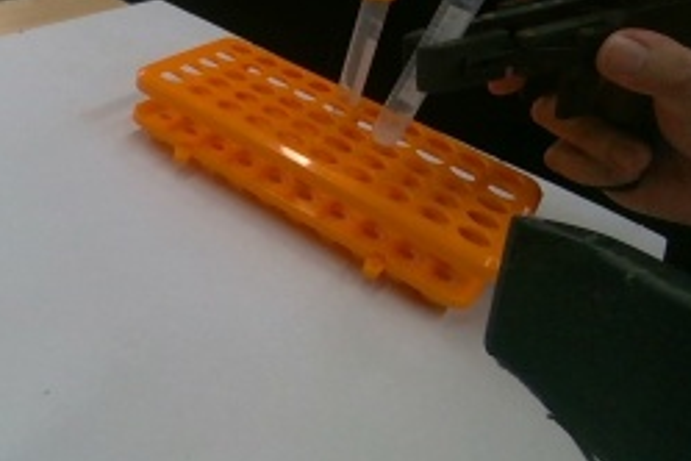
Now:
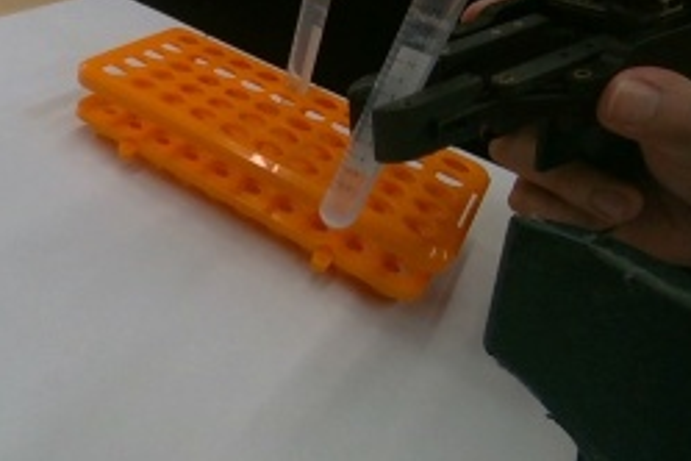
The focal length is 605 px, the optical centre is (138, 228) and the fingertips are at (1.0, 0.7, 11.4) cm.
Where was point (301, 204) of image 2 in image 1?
[353, 211]
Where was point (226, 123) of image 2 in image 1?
[280, 130]
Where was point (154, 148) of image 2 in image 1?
[209, 153]
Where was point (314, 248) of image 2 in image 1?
[366, 255]
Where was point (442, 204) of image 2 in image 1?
[496, 216]
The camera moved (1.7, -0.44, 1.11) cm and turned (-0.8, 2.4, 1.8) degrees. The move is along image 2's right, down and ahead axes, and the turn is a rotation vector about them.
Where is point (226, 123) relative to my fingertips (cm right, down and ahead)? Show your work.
In image 1: (280, 130)
Lens distortion: small
With the camera's turn undone = (280, 130) rotated by (0.8, -2.4, -1.8) degrees = (251, 118)
Parallax in x = 251 - 226 = 25 px
Pixels from centre = 251 - 138 = 113 px
Depth = (focal length * move right - pixels from centre * move ahead) / parallax = (605 * 1.7 - 113 * 1.11) / 25 = (1028.5 - 125.43) / 25 = 903.07 / 25 = 36.1 cm
Right of the camera = (x - centre x) * depth / focal length = (226 - 138) * 36.1 / 605 = 5.3 cm
Down from the camera = (y - centre y) * depth / focal length = (123 - 228) * 36.1 / 605 = -6.3 cm
From the fingertips = (right, down, depth) - fingertips = (5.3, -6.3, 36.1) - (1.0, 0.7, 11.4) = (4.3, -7.0, 24.7) cm
Between the fingers? no
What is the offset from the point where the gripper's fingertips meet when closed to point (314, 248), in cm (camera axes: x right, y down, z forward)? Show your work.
In image 1: (366, 255)
Lens distortion: small
With the camera's turn undone = (366, 255) rotated by (0.8, -2.4, -1.8) degrees = (338, 240)
Parallax in x = 338 - 314 = 24 px
Pixels from centre = 338 - 138 = 200 px
Depth = (focal length * move right - pixels from centre * move ahead) / parallax = (605 * 1.7 - 200 * 1.11) / 24 = (1028.5 - 222) / 24 = 806.5 / 24 = 33.6 cm
Right of the camera = (x - centre x) * depth / focal length = (314 - 138) * 33.6 / 605 = 9.8 cm
Down from the camera = (y - centre y) * depth / focal length = (248 - 228) * 33.6 / 605 = 1.1 cm
From the fingertips = (right, down, depth) - fingertips = (9.8, 1.1, 33.6) - (1.0, 0.7, 11.4) = (8.8, 0.4, 22.2) cm
Between the fingers? no
